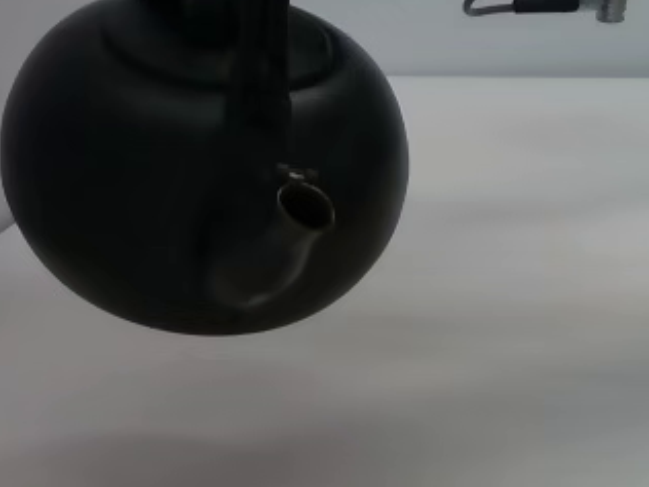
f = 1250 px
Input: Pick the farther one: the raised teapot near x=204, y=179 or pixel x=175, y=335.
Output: pixel x=175, y=335
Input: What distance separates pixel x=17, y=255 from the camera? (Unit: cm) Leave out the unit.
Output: 67.1
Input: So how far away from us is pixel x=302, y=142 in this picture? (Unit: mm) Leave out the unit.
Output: 358
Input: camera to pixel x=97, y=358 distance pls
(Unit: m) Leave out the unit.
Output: 0.552
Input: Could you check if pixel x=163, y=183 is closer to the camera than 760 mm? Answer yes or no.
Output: Yes.
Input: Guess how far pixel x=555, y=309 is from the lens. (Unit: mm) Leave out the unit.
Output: 561
